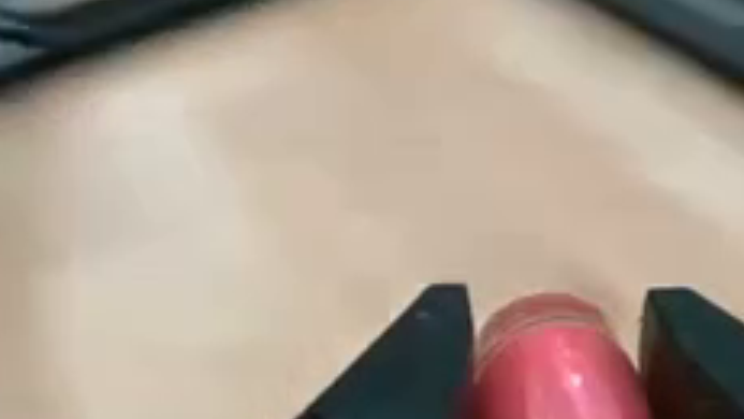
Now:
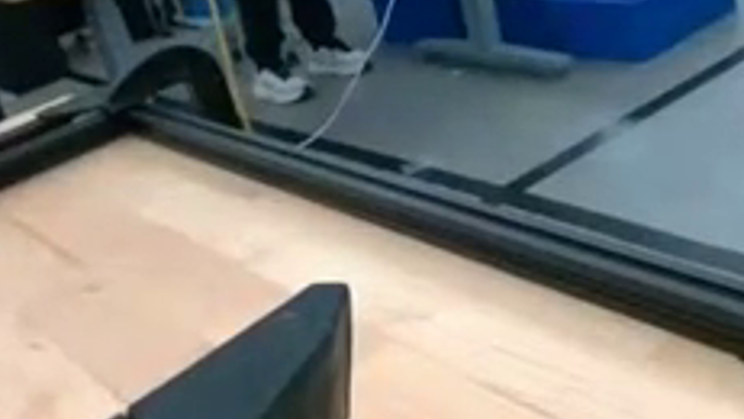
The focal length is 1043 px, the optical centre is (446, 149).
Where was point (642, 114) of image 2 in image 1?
out of view
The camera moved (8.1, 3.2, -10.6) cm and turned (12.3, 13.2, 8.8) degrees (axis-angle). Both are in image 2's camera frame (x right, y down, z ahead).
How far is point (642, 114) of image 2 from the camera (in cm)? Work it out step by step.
In image 1: out of view, so can't triangulate
Depth: about 285.5 cm
